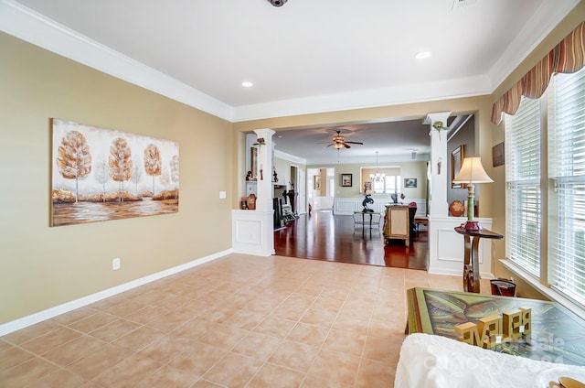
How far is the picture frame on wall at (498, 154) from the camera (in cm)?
329.1
